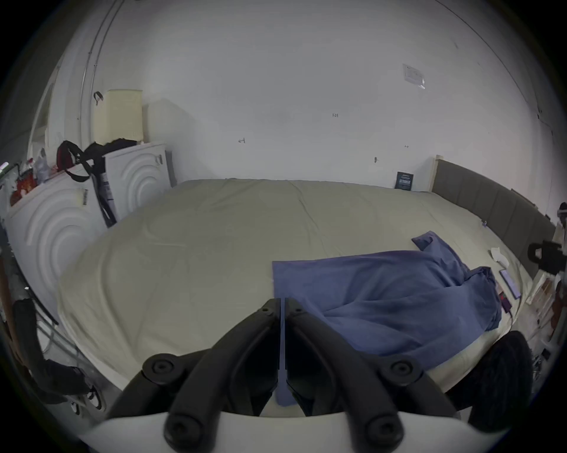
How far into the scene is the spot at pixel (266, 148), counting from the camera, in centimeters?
109.3 cm.

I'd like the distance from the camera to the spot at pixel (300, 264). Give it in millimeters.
375 mm.

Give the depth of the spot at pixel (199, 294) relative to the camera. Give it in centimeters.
29.2 cm.

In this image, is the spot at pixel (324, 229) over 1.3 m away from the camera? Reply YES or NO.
NO.

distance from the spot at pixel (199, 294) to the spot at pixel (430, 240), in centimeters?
68.3 cm.

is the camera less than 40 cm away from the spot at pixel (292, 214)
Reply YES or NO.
NO.

